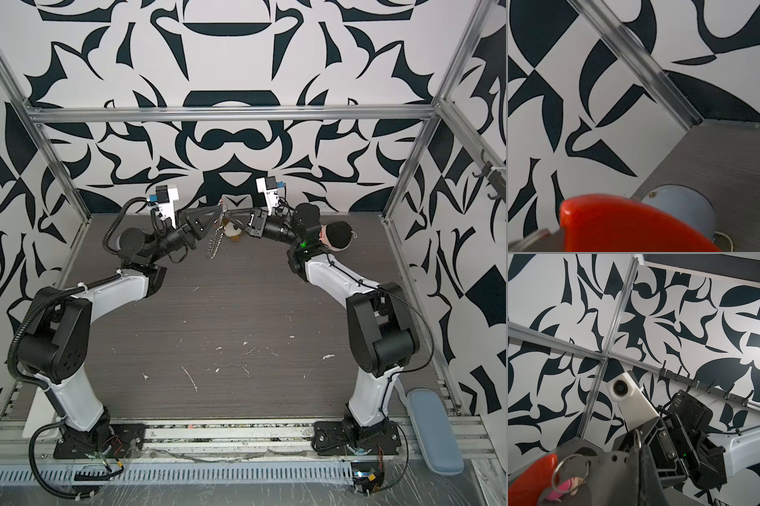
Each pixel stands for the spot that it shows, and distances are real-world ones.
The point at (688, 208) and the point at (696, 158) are twenty-two centimetres apart.
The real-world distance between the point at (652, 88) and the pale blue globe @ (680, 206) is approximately thirty-three centimetres.
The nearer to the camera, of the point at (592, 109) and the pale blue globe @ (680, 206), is the pale blue globe @ (680, 206).
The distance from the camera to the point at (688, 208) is fifty centimetres.
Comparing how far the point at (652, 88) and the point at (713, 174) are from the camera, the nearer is the point at (713, 174).
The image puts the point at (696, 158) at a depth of seventy-one centimetres.
